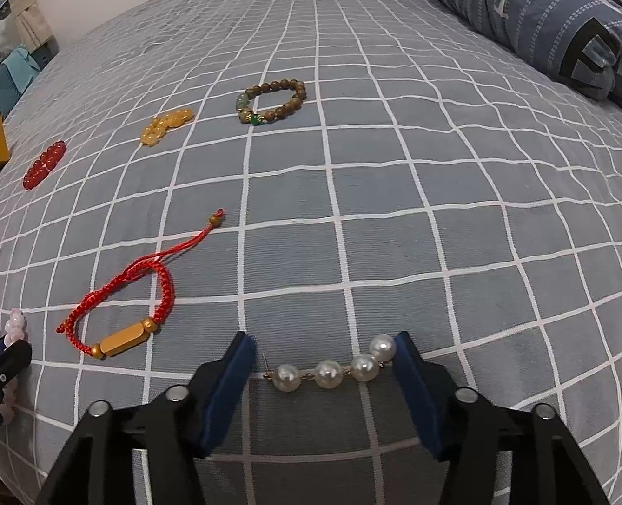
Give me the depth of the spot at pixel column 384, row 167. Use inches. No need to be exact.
Approximately 6 inches.
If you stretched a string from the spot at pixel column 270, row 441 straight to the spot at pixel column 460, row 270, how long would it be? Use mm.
Around 116 millimeters.
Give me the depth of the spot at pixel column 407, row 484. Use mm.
Maybe 78 millimeters.
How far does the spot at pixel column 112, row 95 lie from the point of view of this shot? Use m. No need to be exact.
The camera is 0.29 meters from the spot at pixel column 112, row 95.
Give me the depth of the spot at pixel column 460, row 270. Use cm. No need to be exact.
Somewhere near 13 centimeters.
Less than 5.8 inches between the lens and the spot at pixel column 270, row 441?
yes
